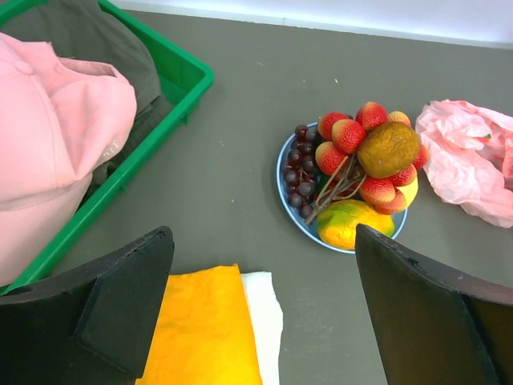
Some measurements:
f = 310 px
To be in line with the green plastic tray at (186, 78), the fingertips should slide 11 centimeters left.
The along-axis distance from the fingertips to the white cloth at (266, 313) works out to 4 centimeters.
The approach-axis offset between the TCP and the green plastic tray at (186, 78) is 32 centimeters.
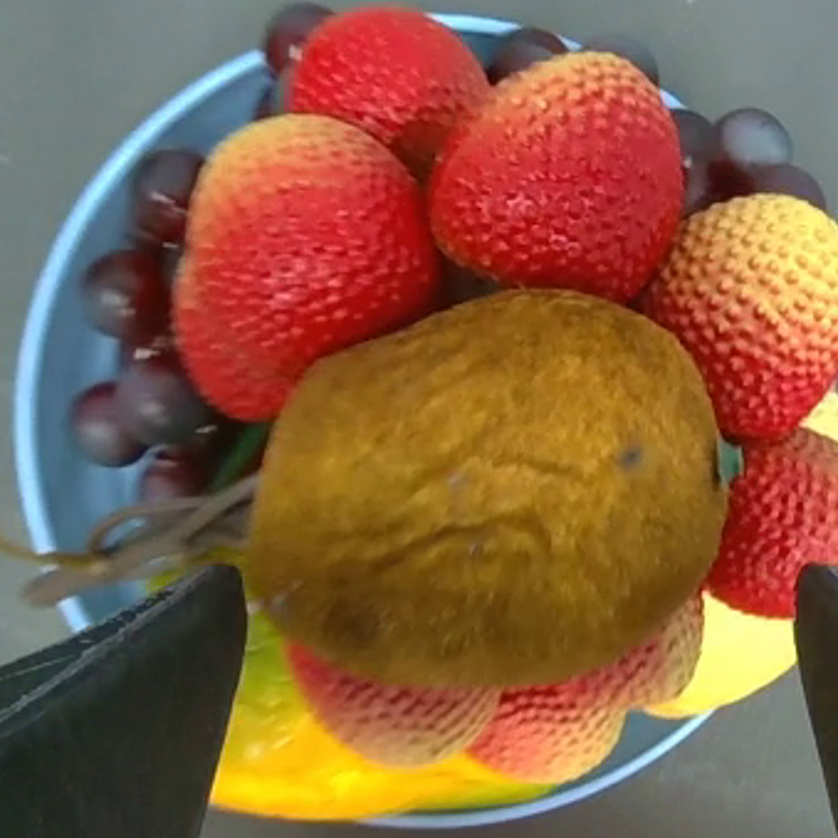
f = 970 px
To be in line with the blue plate at (65, 490), the fingertips should slide 11 centimeters left.
The along-axis distance from the fingertips to the blue plate at (65, 490) works out to 6 centimeters.
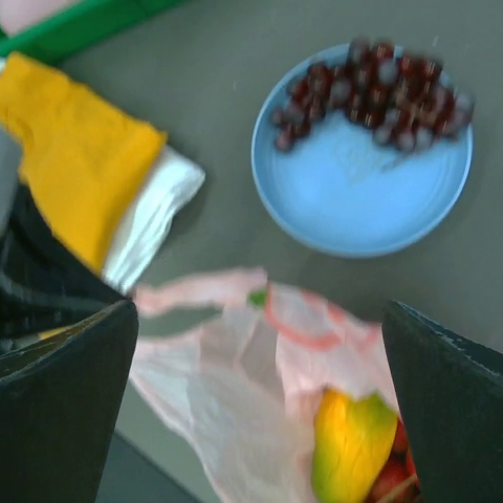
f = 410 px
To be in line with the green tray at (72, 30), the fingertips should slide 21 centimeters left.
The along-axis distance from the fingertips to the green tray at (72, 30) works out to 39 centimeters.
